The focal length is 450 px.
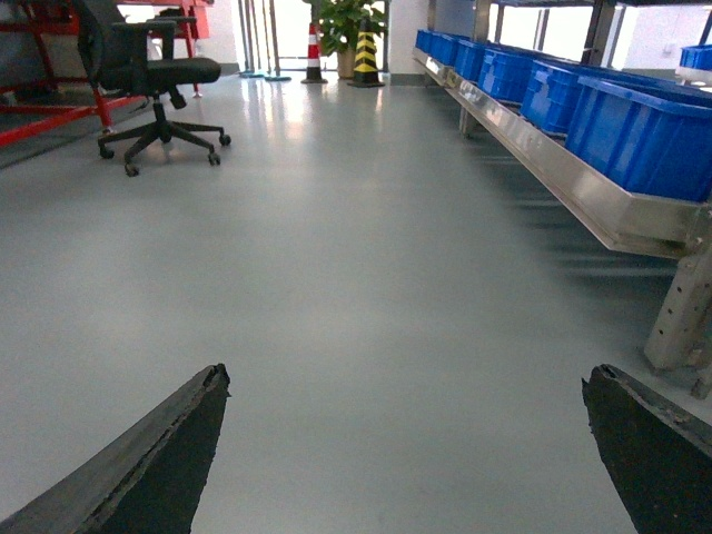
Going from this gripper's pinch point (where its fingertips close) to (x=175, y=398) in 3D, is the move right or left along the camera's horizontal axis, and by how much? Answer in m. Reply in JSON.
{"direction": "left", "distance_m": 0.046}

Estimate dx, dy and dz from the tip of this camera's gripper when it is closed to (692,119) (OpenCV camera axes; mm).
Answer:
(548, -292, 651)

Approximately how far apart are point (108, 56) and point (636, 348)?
7.277 ft

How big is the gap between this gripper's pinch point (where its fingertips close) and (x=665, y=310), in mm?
990

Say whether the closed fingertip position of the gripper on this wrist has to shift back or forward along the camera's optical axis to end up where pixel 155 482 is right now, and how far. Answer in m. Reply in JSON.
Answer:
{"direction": "back", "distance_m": 0.025}

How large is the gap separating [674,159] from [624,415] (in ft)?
2.963

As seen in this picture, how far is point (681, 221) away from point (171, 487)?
0.960 meters

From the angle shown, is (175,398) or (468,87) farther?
(468,87)

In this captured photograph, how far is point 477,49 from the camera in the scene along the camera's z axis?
193.2 centimetres

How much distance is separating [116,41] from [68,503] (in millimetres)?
2357

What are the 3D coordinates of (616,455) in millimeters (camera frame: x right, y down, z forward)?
(50, 35, 88)

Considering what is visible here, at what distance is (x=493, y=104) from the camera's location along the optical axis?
155.8 centimetres

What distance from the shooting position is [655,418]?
77mm

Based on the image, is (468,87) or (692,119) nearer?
(692,119)

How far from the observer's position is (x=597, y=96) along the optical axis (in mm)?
950

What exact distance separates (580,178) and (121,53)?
1981 millimetres

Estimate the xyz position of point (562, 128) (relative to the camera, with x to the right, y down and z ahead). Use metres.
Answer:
(0.545, -0.412, 1.221)

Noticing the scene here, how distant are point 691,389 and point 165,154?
2.390m

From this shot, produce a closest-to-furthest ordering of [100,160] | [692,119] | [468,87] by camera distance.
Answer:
[692,119] < [468,87] < [100,160]

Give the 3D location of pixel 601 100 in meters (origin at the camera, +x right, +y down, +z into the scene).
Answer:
(0.504, -0.377, 0.942)

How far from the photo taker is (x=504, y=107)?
1.455 metres

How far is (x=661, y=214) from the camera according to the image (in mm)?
795

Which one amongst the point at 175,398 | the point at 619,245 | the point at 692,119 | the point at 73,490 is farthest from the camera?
the point at 619,245

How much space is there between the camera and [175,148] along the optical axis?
95.07 inches

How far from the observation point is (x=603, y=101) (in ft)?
3.059

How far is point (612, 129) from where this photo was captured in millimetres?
897
